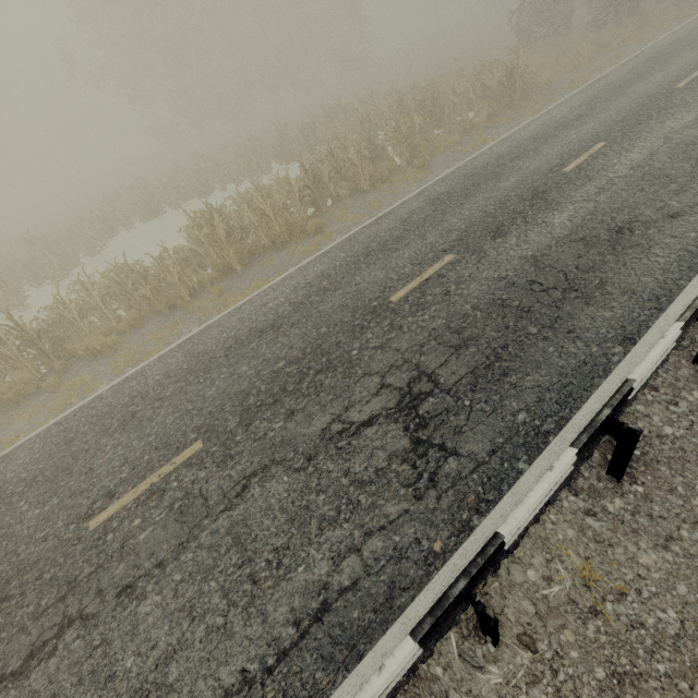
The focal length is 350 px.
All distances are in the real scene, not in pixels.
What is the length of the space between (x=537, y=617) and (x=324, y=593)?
6.36 ft

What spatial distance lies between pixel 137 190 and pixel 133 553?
23.6m

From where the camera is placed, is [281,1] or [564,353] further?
[281,1]

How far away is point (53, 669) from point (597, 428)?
19.7ft

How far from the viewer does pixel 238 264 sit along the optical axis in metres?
10.6

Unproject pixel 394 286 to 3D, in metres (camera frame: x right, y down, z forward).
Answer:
(0.91, -1.26, 6.99)

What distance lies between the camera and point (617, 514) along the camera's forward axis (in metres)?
3.42

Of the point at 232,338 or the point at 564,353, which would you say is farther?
the point at 232,338

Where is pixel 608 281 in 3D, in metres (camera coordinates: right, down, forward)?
(4.04, -1.05, 5.45)

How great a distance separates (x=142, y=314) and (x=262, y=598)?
30.0 feet

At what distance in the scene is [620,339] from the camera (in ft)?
15.3

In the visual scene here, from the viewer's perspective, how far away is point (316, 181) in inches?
474

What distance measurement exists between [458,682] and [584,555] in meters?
1.58

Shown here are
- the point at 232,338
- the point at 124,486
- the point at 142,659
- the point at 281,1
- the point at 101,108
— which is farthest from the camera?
the point at 101,108

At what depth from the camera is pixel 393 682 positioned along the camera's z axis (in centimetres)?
254

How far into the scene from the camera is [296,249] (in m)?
10.5

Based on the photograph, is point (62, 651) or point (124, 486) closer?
point (62, 651)

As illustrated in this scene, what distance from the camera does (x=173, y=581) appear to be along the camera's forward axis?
396 centimetres

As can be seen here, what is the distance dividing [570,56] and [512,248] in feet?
65.3

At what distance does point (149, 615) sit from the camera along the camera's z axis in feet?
12.4

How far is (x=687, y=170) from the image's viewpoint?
23.0ft

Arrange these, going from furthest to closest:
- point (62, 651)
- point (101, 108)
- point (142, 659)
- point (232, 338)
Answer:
point (101, 108) > point (232, 338) > point (62, 651) > point (142, 659)

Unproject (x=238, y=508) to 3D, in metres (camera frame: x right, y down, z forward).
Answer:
(-1.39, 2.01, 4.39)
